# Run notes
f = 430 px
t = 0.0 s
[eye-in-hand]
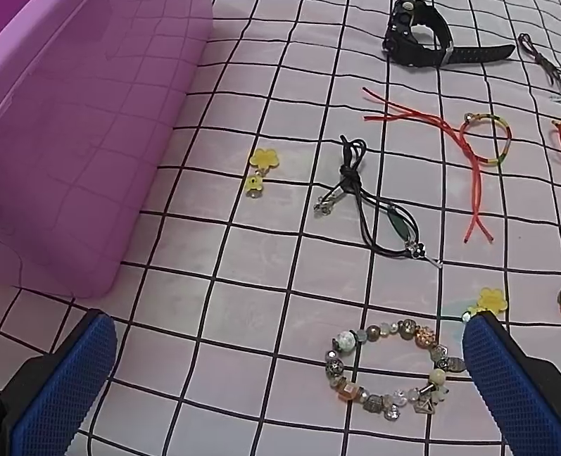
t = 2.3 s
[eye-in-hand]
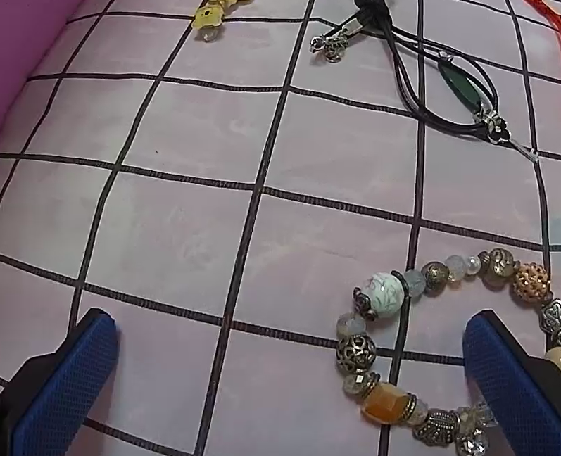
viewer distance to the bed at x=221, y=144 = 13.4 cm
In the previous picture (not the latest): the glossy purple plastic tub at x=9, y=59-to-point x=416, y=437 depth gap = 10.5 cm
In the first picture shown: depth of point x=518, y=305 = 24.8 cm
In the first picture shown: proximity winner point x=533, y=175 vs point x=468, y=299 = point x=468, y=299
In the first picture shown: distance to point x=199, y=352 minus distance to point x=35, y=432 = 17.8 cm
